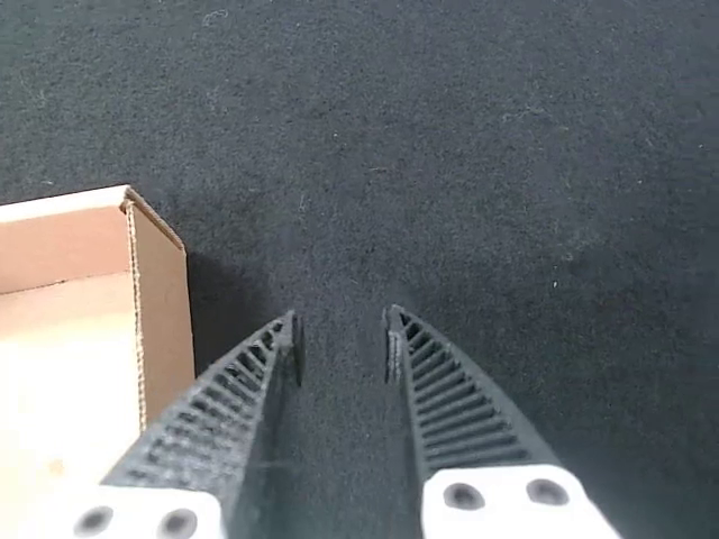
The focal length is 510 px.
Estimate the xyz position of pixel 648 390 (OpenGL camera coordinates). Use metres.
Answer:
(0.103, -0.044, -0.177)

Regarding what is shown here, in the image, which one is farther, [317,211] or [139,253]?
[317,211]

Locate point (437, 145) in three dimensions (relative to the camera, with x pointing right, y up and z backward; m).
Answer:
(0.037, 0.051, -0.220)

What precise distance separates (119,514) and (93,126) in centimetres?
21.1

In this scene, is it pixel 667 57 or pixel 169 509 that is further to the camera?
pixel 667 57

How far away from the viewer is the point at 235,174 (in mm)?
223

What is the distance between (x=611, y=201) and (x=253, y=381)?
6.50 inches

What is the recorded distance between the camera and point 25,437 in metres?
0.186

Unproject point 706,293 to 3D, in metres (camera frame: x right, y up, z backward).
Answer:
(0.129, -0.011, -0.187)

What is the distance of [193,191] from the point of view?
22.2 centimetres

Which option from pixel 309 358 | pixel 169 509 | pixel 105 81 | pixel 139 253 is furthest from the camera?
pixel 105 81

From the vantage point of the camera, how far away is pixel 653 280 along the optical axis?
0.626 feet

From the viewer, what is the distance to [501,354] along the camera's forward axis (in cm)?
18.6

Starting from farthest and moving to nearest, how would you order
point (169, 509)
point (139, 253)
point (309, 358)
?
point (309, 358) > point (139, 253) > point (169, 509)

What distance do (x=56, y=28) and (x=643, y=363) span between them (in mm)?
311

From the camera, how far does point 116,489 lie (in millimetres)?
79

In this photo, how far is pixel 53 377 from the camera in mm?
193

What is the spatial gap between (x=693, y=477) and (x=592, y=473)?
0.032 m

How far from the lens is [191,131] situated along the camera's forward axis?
0.233 metres

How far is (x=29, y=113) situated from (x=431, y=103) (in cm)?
19.1

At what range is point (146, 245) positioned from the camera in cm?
16.6

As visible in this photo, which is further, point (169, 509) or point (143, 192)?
point (143, 192)

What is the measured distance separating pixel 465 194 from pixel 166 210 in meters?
0.127
